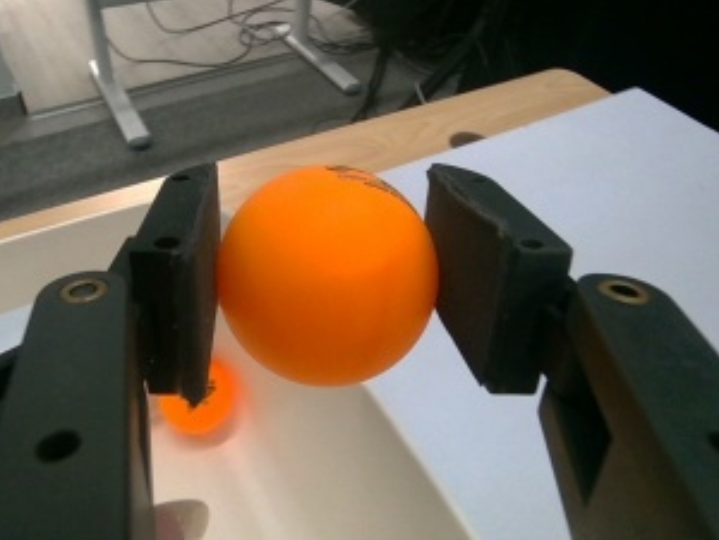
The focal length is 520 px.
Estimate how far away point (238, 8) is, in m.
2.362
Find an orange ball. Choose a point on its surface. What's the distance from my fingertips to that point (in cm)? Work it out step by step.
Where the fingertips would meet: at (312, 229), depth ≈ 10.8 cm
Orange ball: at (195, 421), depth ≈ 28.9 cm
Ahead = object depth − fingertip depth = 28.9 − 10.8 = 18.1 cm
Right of the fingertips ≈ -5.7 cm
Down from the fingertips ≈ 9.9 cm
Distance = √(ahead² + right² + down²) = √(18.1² + (-5.7)² + 9.9²) = 21.4 cm
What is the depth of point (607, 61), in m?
1.398
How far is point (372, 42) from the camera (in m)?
2.197
